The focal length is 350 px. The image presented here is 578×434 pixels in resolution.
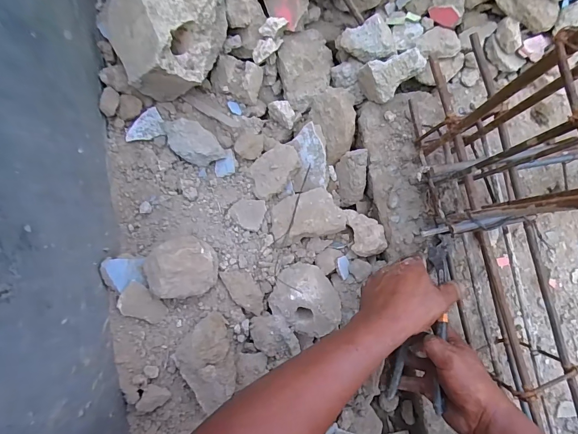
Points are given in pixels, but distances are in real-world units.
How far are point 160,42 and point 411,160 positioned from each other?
0.360 m

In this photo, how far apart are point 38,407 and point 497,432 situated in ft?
1.371

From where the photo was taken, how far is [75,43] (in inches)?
19.45

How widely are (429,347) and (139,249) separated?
1.282ft

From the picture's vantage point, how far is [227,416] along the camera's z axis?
270 millimetres

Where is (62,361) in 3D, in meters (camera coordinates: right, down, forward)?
(-0.205, 0.133, 0.336)

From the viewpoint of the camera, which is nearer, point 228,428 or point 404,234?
point 228,428

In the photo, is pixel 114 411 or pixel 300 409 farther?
pixel 114 411

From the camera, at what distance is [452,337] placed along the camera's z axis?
1.341 ft

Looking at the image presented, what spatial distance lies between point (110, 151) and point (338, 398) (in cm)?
45.1

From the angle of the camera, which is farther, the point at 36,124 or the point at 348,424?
the point at 348,424

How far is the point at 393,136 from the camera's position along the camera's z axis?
52.4 centimetres

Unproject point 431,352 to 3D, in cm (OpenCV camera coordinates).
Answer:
(16.6, 15.7, 38.4)

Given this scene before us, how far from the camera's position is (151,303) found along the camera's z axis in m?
0.442

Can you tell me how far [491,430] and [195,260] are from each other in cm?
37.7

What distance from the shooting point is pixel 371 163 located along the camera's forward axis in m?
0.526

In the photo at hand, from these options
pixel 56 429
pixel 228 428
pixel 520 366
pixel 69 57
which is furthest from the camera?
pixel 69 57

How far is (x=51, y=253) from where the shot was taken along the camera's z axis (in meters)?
0.359

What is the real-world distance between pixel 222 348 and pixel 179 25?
1.291 ft

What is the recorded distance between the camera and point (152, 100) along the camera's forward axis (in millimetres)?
558

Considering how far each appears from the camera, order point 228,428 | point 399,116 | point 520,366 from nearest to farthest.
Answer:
point 228,428 < point 520,366 < point 399,116

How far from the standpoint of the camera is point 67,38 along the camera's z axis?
47.5cm

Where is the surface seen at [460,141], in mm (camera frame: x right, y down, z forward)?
(193, -84, 380)
